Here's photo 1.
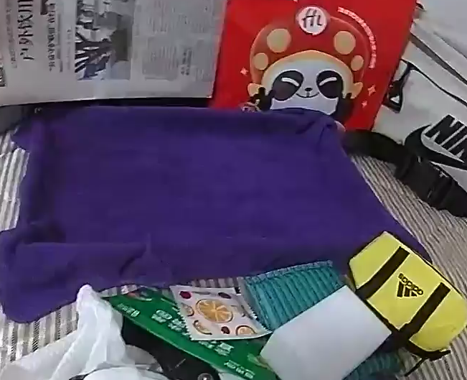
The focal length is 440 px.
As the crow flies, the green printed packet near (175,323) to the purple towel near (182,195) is 161 millimetres.
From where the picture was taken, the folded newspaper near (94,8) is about 406 millimetres away.
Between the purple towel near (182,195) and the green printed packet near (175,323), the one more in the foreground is the green printed packet.
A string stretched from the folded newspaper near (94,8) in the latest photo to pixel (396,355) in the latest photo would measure 425 millimetres.
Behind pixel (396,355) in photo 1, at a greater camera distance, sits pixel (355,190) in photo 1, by 131 millimetres.
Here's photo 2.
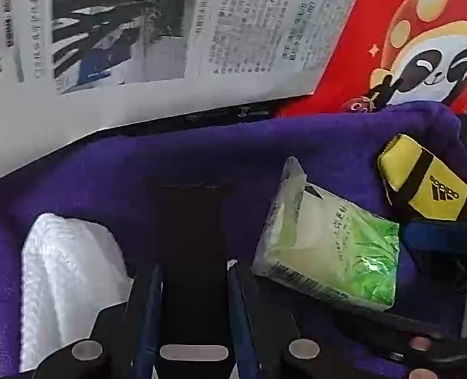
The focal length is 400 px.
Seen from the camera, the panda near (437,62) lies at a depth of 255 millimetres.
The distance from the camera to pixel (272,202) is 222 millimetres.
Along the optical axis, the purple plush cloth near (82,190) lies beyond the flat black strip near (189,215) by 33 millimetres.
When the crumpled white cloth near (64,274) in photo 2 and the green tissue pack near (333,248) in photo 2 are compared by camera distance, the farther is the green tissue pack.
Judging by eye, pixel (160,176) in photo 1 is 435 millimetres from the camera.
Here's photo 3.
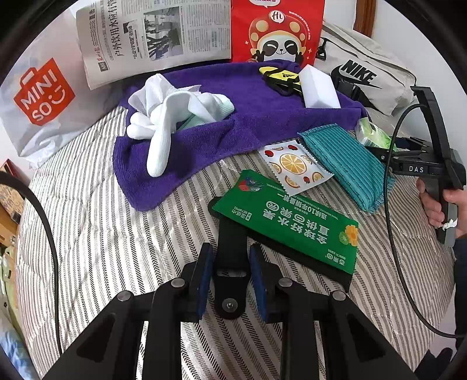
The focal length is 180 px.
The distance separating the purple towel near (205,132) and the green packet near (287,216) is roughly 99 millimetres.
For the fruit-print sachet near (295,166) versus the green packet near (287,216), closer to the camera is the green packet.
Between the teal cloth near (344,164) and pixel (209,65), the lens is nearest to the teal cloth near (344,164).
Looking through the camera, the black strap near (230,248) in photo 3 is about 123 millimetres away.
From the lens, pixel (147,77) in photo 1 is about 463 millimetres away.
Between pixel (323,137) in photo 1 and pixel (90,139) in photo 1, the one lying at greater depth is pixel (323,137) in photo 1.
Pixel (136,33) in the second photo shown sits 148 millimetres from the camera.
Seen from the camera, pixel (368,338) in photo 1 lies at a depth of 281 millimetres.
